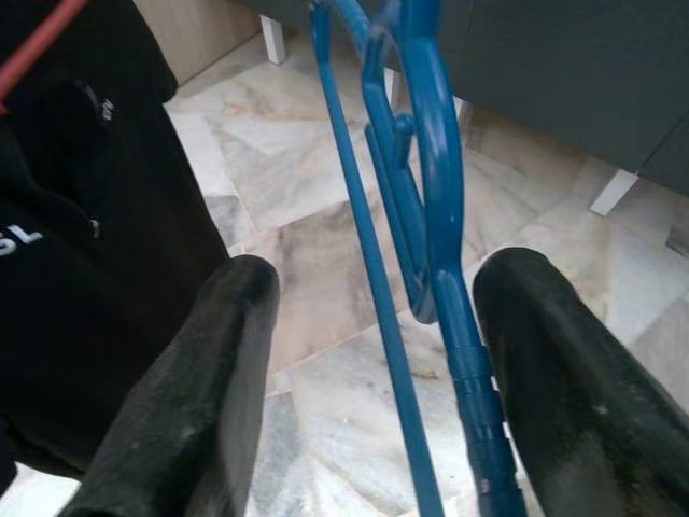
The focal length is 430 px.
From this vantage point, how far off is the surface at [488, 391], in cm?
Around 8.4 cm
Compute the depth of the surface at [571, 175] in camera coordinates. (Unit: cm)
Around 105.8 cm
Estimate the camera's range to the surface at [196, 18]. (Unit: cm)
Around 116.3 cm
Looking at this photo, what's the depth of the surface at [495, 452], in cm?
Around 7.7 cm
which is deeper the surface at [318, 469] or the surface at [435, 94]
The surface at [318, 469]
